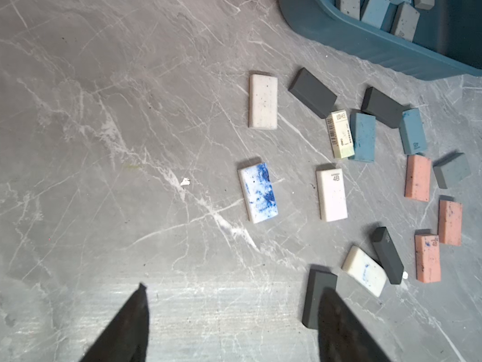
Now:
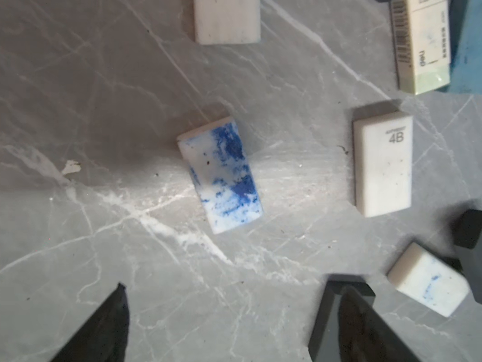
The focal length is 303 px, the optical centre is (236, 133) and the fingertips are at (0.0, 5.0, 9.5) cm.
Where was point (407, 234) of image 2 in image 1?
[349, 241]
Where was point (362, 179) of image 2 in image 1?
[322, 201]
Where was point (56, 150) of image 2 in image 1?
[180, 172]
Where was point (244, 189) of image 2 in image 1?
[269, 198]
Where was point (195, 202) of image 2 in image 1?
[242, 208]
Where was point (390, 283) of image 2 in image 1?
[344, 271]
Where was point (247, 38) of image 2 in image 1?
[272, 127]
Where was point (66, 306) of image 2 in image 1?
[165, 272]
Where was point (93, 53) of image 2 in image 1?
[205, 127]
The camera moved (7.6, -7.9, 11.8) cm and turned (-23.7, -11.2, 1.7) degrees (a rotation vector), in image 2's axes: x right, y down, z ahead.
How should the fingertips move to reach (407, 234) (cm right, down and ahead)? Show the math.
Match in image 1: (349, 241)
Lens distortion: small
Without the rotation = (349, 241) rotated by (23.7, 11.2, -1.7) degrees = (416, 111)
Shift in y = 111 - 234 = -123 px
Pixels from centre = 111 - 133 = -22 px
Depth = (focal length * move down - pixels from centre * move ahead) / shift = (303 * (-7.9) - (-22) * 11.8) / (-123) = (-2393.7 - (-259.6)) / (-123) = -2134.1 / (-123) = 17.4 cm
Right of the camera ≈ 9.9 cm
Down from the camera ≈ 5.4 cm
Offset = (right, down, depth) - fingertips = (9.9, 5.4, 17.4) - (0.0, 5.0, 9.5) = (9.9, 0.4, 7.9) cm
Is that point where the fingertips would close? no
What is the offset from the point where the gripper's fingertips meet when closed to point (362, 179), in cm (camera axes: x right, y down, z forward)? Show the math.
Match in image 1: (322, 201)
Lens distortion: small
Without the rotation = (322, 201) rotated by (23.7, 11.2, -1.7) degrees = (391, 70)
Shift in y = 70 - 179 = -109 px
Pixels from centre = 70 - 133 = -63 px
Depth = (focal length * move down - pixels from centre * move ahead) / shift = (303 * (-7.9) - (-63) * 11.8) / (-109) = (-2393.7 - (-743.4)) / (-109) = -1650.3 / (-109) = 15.1 cm
Right of the camera ≈ 6.3 cm
Down from the camera ≈ 2.1 cm
Offset = (right, down, depth) - fingertips = (6.3, 2.1, 15.1) - (0.0, 5.0, 9.5) = (6.3, -2.9, 5.6) cm
Is that point where the fingertips would close? no
